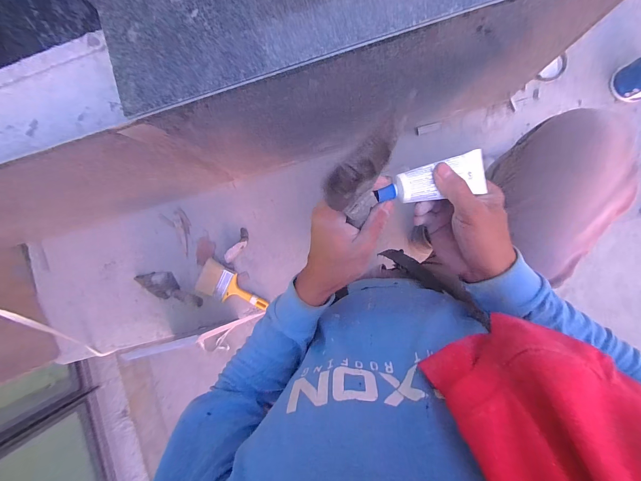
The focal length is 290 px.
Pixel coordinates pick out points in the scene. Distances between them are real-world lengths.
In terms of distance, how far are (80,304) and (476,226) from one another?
1.243 meters

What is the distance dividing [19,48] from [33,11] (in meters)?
0.199

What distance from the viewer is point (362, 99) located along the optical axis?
1.805ft

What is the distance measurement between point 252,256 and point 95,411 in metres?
1.206

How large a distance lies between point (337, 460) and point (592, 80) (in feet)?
3.603

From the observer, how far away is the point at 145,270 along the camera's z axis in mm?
950

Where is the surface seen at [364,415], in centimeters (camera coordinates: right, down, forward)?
(3.4, 13.4, 22.1)

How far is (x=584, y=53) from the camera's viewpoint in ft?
2.553

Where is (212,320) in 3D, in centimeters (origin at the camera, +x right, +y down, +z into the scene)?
(-33.9, 25.0, 90.6)

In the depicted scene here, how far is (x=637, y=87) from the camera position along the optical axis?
735mm

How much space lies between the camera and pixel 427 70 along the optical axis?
50.8 cm

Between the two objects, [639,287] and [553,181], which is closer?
[553,181]

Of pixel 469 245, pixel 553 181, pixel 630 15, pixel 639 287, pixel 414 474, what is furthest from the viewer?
pixel 639 287

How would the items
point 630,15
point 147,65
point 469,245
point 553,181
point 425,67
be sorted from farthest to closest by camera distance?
point 630,15 > point 425,67 > point 147,65 > point 553,181 > point 469,245

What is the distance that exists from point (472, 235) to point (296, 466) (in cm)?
24.3

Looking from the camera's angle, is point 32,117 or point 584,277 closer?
point 32,117

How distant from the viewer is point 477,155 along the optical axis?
29.4cm

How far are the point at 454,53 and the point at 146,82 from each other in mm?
491

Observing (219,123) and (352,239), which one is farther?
(219,123)

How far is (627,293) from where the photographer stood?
1324mm

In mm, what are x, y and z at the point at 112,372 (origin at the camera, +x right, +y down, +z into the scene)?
(-989, 627, 1366)

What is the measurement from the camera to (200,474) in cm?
23.9

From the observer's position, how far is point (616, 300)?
1325 millimetres
